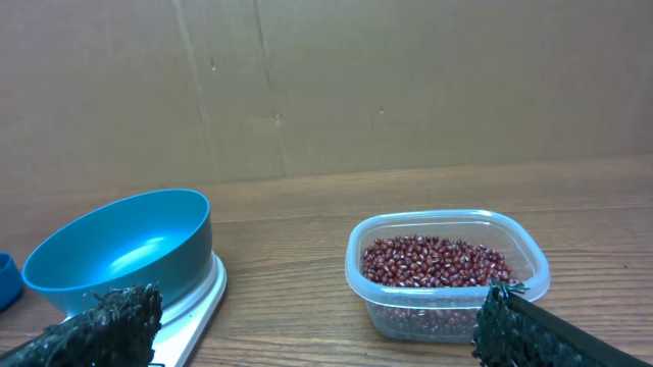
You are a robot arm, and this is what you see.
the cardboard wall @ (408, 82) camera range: 55.8 centimeters
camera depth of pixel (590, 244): 36.9 centimeters
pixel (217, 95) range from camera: 60.6 centimeters
